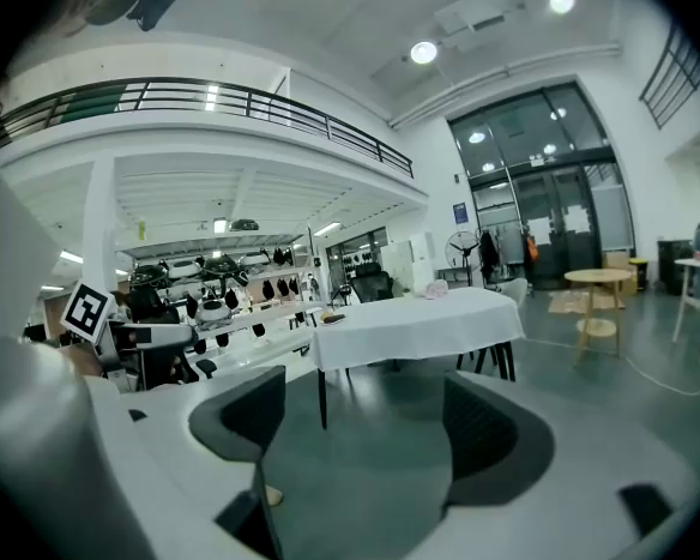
What is the Euclidean distance between the surface at (398, 223) and the surface at (420, 125), in feet? -> 9.1 feet
Looking at this photo, what's the depth of the surface at (420, 236), in feet? -> 13.3 feet
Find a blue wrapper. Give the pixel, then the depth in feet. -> blue wrapper not found
Give a pixel on any table, and its distance along the optical axis in feet. -> (417, 323), 2.7 feet
